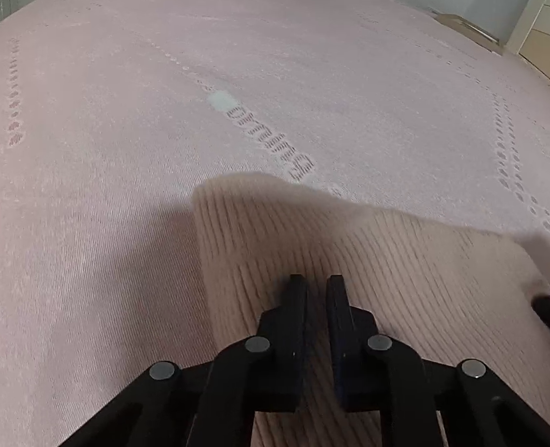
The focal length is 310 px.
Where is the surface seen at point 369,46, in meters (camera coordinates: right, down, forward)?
(0.152, -0.299, 0.440)

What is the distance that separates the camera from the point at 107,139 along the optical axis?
0.206m

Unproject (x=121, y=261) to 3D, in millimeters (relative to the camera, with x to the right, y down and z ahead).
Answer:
(-84, 21, 153)

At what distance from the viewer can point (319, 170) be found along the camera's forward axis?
222 millimetres

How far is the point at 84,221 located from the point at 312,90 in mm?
246

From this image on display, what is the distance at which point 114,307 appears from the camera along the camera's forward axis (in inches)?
5.40

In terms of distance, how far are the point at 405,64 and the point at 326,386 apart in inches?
19.33

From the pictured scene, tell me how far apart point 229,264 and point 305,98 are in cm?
20.2

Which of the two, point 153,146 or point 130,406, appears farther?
point 153,146

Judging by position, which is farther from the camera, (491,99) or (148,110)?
(491,99)

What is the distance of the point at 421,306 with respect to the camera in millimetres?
151

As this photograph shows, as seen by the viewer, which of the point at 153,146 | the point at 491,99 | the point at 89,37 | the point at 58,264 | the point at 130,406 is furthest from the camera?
the point at 491,99

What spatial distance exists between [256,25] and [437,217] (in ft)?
1.292

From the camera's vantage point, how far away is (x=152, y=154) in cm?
20.4

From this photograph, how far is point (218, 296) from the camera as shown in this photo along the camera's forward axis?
14.2cm

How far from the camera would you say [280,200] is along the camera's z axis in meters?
0.177

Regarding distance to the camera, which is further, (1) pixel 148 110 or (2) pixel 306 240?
(1) pixel 148 110

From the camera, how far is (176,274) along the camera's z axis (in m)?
0.155

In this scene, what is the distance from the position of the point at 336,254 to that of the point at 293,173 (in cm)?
7.6

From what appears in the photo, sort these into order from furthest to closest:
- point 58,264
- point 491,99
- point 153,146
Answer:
point 491,99, point 153,146, point 58,264

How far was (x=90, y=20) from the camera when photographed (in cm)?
36.4

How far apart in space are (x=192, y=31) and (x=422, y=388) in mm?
450

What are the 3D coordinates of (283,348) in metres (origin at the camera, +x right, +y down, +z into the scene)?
(0.002, 0.036, 0.085)
